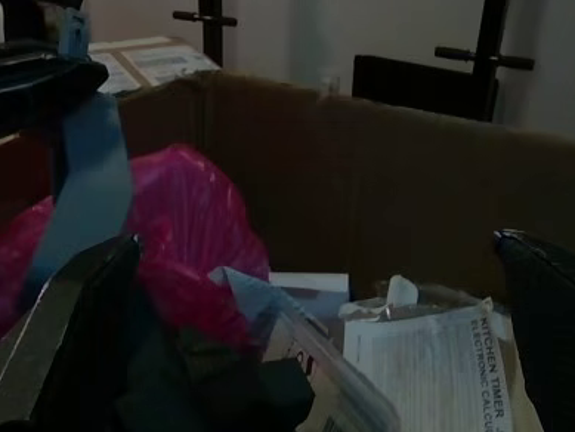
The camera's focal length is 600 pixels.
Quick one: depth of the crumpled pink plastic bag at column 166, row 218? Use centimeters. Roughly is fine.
It's 30 centimeters away.
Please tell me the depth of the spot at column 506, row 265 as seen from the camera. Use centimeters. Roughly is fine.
11 centimeters.
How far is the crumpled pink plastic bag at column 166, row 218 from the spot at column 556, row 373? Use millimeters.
Estimated: 233 millimeters.
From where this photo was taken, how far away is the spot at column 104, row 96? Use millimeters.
About 255 millimeters.
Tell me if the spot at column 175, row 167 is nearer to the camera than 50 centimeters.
yes
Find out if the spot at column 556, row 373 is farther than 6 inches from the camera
no
